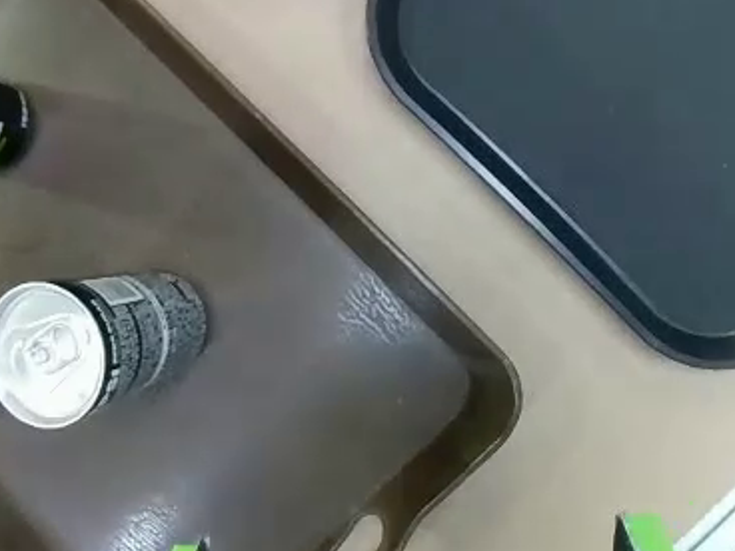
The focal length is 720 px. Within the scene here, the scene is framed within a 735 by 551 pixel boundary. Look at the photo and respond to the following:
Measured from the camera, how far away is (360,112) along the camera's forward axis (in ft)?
1.105

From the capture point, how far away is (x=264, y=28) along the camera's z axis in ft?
1.116

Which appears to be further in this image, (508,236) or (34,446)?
(34,446)

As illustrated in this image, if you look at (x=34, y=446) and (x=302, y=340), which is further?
(x=34, y=446)

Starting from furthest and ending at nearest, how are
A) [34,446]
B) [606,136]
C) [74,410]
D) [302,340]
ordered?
[34,446] > [302,340] > [606,136] > [74,410]

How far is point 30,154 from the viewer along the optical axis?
1.179 ft

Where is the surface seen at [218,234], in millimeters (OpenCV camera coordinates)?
(-73, -20, 348)

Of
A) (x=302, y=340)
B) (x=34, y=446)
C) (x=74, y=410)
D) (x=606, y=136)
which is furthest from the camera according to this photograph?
(x=34, y=446)

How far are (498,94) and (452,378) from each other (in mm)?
135

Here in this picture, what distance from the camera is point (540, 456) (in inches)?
13.27

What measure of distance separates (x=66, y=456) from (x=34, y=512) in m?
0.047

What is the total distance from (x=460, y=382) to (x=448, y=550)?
89mm

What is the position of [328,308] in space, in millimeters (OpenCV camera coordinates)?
(-19, 16, 344)

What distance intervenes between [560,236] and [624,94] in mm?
75

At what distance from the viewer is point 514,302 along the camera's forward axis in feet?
1.094

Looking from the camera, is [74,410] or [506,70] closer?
[74,410]

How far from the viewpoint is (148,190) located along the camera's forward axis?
13.85 inches

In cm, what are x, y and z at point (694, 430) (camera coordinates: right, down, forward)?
(16.0, 7.5, 32.5)

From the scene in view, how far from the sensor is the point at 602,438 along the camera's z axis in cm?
33.2

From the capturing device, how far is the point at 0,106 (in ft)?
1.061

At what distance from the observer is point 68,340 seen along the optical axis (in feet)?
0.769

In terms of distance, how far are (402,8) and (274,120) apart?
0.081 meters

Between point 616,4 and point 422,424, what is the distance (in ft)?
0.732
